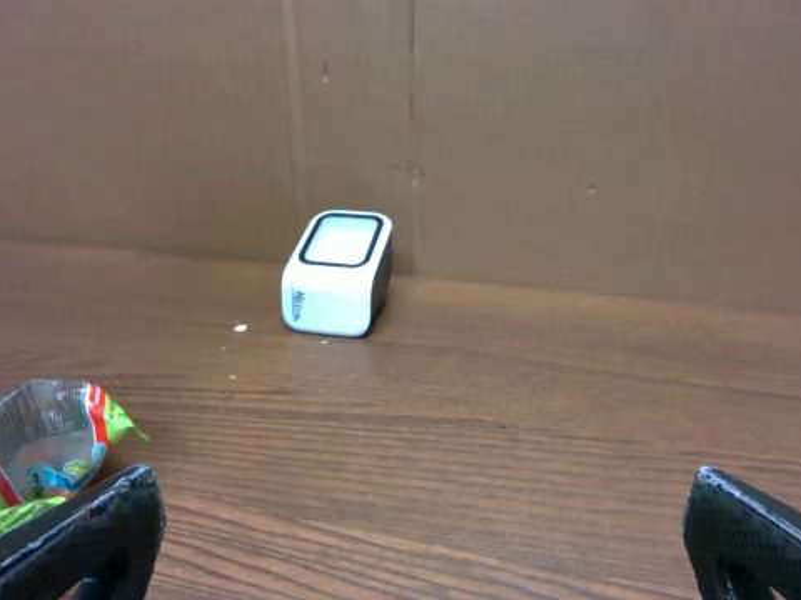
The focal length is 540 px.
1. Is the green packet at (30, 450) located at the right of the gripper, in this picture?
Nope.
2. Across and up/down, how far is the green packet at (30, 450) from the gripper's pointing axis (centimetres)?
Left 22.3 centimetres, then down 13.5 centimetres.
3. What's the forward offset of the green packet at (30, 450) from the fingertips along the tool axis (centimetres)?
Approximately 16.8 centimetres.
